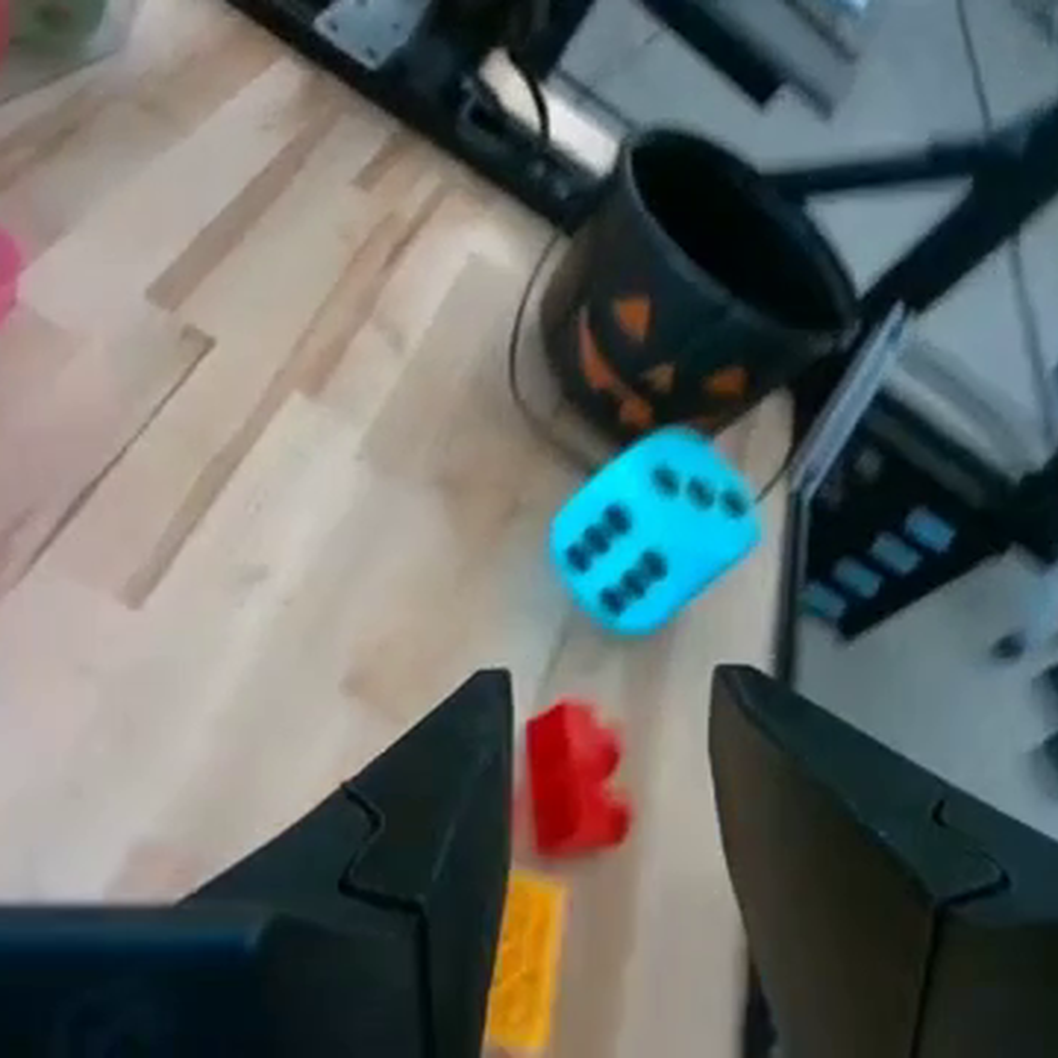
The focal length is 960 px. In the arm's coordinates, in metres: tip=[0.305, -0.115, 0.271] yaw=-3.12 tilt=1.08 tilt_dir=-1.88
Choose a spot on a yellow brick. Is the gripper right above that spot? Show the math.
Yellow brick: pixel (521, 994)
Going straight down, the gripper lands at: (111, 1045)
Gap right in the image: about 0.140 m
Gap up in the image: about 0.026 m
Image right, in the arm's axes = (cos(yaw), sin(yaw)) = (cos(-3.12), sin(-3.12)) = (-1.000, -0.022)
Image up, in the arm's axes = (-sin(yaw), cos(yaw)) = (0.022, -1.000)
Move = gap right * image right + gap up * image up = 0.140 * (-1.000, -0.022) + 0.026 * (0.022, -1.000) = (-0.139, -0.029) m
Goal = tip + move = (0.305, -0.115) + (-0.139, -0.029) = (0.166, -0.144) m
Distance to move = sqrt((-0.139)^2 + (-0.029)^2) = 0.142 m
Lined up (within 0.02 m)? 0.142 >= 0.02, so no
